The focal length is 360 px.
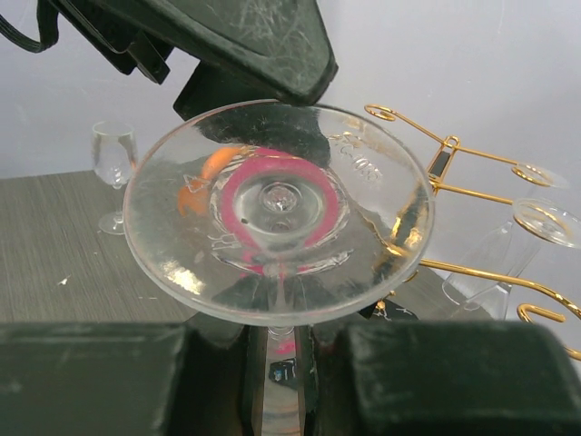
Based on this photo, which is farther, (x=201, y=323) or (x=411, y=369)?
(x=201, y=323)

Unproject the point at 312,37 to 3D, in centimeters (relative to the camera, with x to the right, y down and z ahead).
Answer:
(0.6, -4.0, 7.6)

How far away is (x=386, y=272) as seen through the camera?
6.8 cm

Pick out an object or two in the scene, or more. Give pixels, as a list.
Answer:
- wine glass (276, 209)

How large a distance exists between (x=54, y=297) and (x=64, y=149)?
16.08 inches

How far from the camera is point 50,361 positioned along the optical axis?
1.26 inches

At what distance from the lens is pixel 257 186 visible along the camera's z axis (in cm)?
8.6

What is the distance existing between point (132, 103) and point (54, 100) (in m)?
0.149

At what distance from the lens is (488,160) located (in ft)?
1.988

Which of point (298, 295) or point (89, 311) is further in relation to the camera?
point (89, 311)

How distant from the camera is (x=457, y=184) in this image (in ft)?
2.158

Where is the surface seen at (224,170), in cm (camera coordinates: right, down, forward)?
(-1.5, -1.3, 8.8)

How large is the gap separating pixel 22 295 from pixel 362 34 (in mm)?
776

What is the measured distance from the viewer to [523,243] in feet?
1.811

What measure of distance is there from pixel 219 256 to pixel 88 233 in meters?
0.614

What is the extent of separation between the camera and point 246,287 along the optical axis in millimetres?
68

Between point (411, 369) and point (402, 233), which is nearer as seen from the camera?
point (411, 369)

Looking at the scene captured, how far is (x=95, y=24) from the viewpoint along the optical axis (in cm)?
11.3
